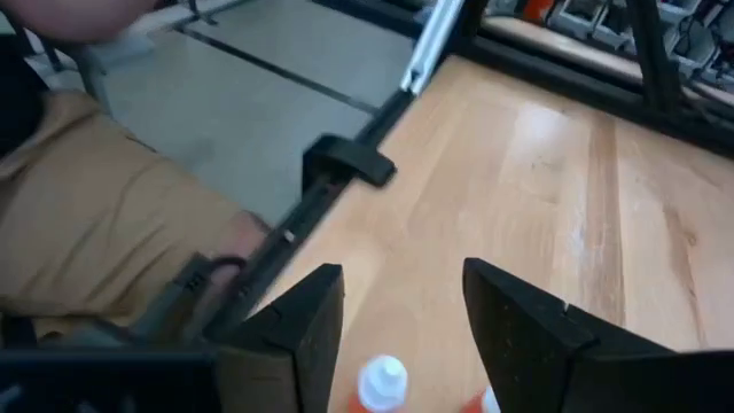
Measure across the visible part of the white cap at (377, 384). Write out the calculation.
Actual size ≈ 1.7 cm
Edge pixels: (358, 384), (406, 384)
Size in pixels = 406 - 358 = 48 px
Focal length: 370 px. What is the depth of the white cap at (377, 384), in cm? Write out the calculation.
Depth = focal length × actual size / size in pixels = 370 × 1.7 / 48 = 13.1 cm
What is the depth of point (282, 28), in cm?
219.5
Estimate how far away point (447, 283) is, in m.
0.209
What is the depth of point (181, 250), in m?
0.460
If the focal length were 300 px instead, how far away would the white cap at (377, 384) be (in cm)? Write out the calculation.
Depth = focal length × actual size / size in pixels = 300 × 1.7 / 48 = 10.6 cm
